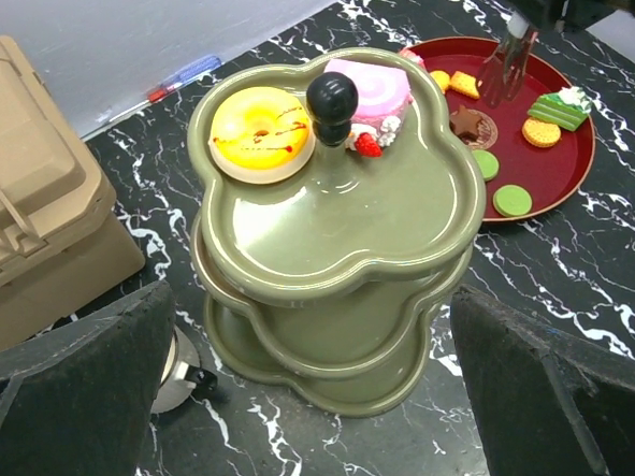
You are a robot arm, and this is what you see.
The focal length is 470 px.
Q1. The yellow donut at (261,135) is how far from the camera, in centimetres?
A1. I'd estimate 29.3cm.

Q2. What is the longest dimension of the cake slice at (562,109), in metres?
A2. Estimated 0.065m.

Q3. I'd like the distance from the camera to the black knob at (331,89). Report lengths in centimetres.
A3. It's roughly 24.6cm from the lens.

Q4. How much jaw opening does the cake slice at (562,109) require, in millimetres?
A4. About 45mm, judging by the image.

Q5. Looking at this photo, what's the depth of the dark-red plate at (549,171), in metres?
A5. I'd estimate 0.591m.

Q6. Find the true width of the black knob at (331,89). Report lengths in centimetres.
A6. roughly 2.6cm

